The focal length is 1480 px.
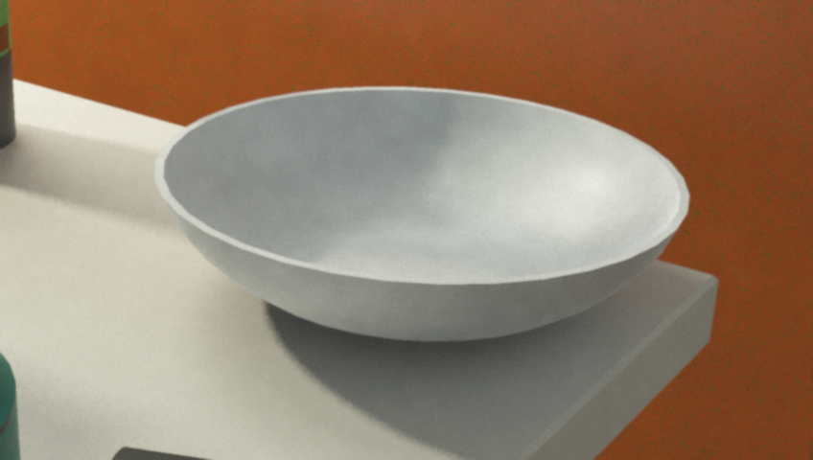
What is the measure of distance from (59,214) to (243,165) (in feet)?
0.248

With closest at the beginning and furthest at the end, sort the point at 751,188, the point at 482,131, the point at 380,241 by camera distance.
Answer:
the point at 380,241
the point at 482,131
the point at 751,188

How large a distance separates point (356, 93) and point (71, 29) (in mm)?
374

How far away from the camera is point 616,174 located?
0.551 metres

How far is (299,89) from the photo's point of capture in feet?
2.708

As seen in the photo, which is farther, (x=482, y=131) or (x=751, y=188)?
(x=751, y=188)

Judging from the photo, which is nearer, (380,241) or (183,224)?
(183,224)

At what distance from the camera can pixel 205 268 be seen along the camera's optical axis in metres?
0.530

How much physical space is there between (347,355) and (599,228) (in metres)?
0.117

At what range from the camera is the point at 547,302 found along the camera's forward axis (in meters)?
0.444

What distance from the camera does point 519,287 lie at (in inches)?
17.07

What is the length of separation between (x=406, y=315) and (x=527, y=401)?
0.160 ft

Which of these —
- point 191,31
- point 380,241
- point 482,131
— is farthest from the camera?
point 191,31

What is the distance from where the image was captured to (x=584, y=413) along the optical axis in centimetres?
46.0

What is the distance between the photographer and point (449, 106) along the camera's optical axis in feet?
1.941

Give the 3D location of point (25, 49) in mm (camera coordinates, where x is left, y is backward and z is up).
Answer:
(240, -932, 114)

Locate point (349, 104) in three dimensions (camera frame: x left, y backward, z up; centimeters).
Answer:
(2.3, -58.7, 5.0)

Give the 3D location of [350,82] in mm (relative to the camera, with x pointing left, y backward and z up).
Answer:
(31, -805, 80)

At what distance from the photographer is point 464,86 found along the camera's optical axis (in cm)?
76.7

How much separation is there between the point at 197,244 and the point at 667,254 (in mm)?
332

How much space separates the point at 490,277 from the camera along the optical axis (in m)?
0.527

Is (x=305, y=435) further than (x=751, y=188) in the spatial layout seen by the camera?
No

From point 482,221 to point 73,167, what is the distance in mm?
176
